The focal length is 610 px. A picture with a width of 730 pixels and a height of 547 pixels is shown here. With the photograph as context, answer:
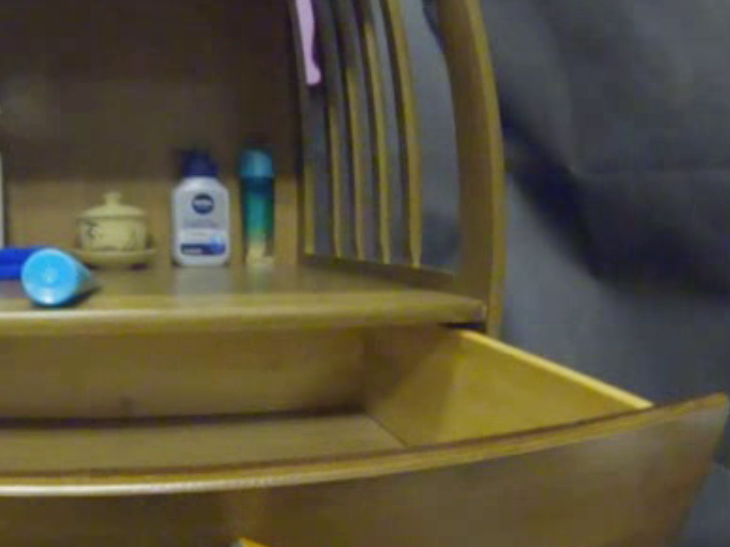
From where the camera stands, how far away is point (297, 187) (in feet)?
2.29

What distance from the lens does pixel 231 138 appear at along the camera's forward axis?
66.3 centimetres

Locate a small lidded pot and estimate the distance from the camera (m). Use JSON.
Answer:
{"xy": [112, 229], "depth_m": 0.537}

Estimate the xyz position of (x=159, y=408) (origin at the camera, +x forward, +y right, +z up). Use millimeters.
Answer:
(432, -153, -118)

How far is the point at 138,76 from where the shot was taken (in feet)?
2.01

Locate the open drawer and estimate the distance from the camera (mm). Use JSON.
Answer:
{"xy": [80, 517], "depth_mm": 119}

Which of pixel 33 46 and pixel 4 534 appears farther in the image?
pixel 33 46

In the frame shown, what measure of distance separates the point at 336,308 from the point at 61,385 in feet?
0.72

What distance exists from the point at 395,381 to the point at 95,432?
0.23m

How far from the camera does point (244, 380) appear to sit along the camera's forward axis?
45.8 cm

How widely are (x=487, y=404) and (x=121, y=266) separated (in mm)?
382

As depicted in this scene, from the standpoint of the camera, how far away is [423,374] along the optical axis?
1.373ft

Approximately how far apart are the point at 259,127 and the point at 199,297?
0.37 m

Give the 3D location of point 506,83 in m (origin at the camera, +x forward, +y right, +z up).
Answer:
(0.995, 0.281, 0.362)

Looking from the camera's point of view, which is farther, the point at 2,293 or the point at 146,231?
the point at 146,231

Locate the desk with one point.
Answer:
(174, 300)

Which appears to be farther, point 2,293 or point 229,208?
point 229,208

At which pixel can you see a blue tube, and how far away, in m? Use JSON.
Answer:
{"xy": [55, 278], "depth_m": 0.286}

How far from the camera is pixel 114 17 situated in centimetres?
59.7

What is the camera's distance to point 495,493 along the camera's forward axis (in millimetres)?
174

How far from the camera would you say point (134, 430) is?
403 mm
